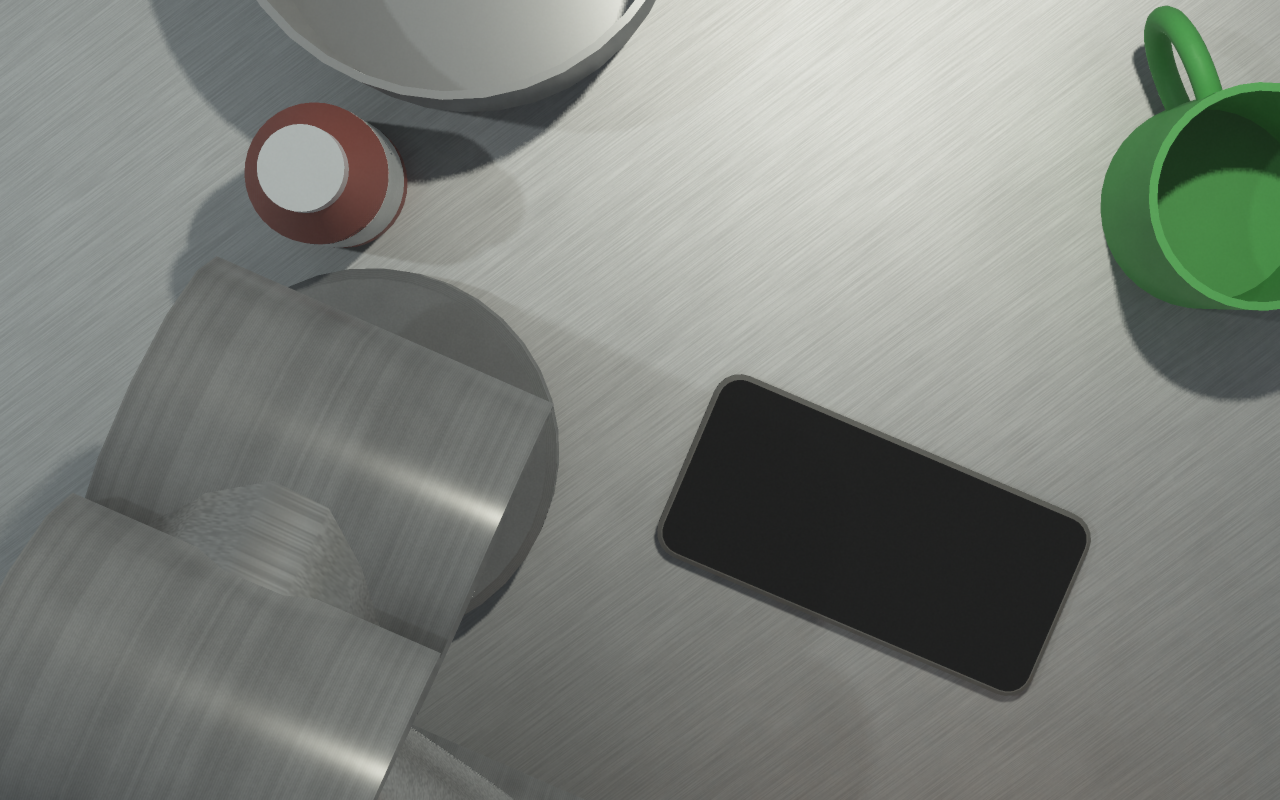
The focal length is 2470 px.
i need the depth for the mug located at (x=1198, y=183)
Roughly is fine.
961 millimeters
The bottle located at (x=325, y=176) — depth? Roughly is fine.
846 millimeters
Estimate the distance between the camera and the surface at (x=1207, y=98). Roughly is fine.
871 millimeters
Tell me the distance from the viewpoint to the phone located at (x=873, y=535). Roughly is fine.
963 millimeters
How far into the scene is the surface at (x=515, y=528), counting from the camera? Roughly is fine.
936 millimeters
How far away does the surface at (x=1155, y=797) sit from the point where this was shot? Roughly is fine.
975 millimeters
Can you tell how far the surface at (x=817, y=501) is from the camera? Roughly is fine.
962 millimeters
